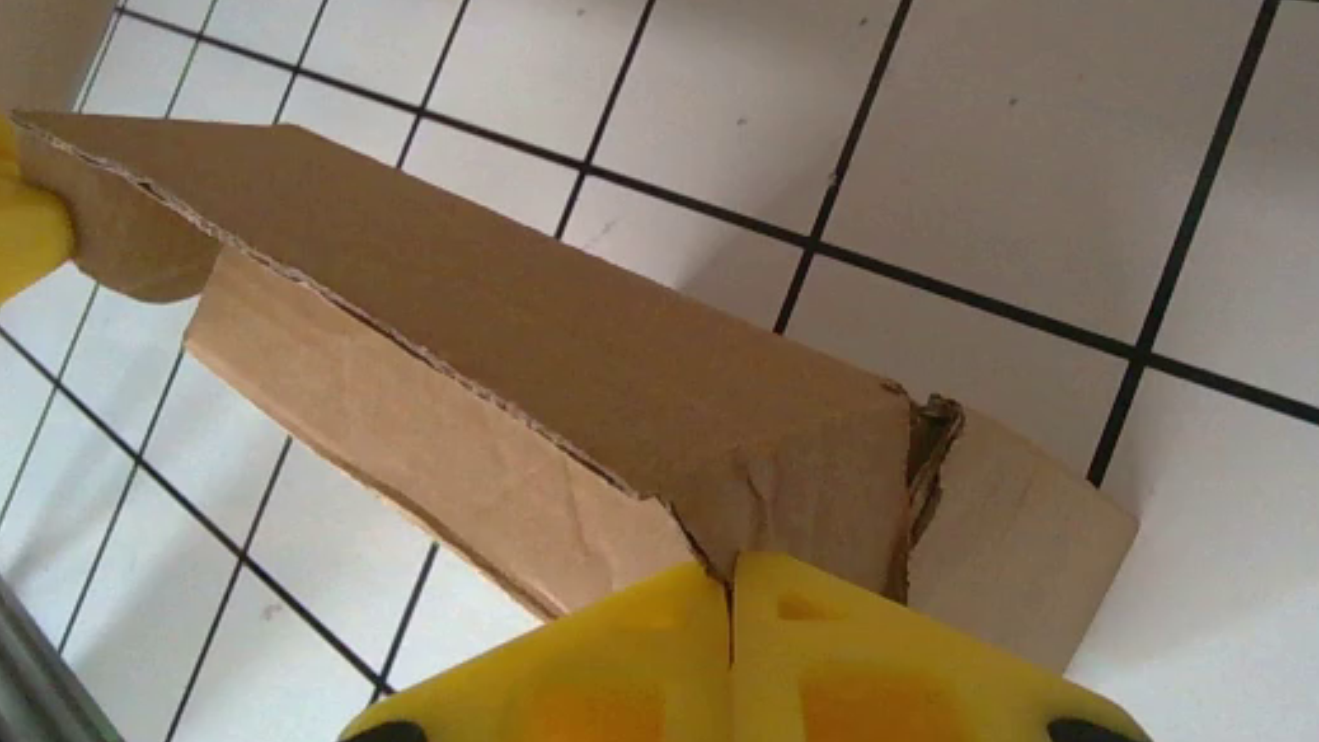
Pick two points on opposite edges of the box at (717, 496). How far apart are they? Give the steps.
True size ≈ 22.6 cm
Opposite edges: (76, 228), (1074, 646)
Apparent size = √((1074 - 76)² + (646 - 228)²) = 1082 px
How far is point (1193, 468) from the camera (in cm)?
23.8
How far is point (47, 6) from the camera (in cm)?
64.6
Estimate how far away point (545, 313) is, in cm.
12.6
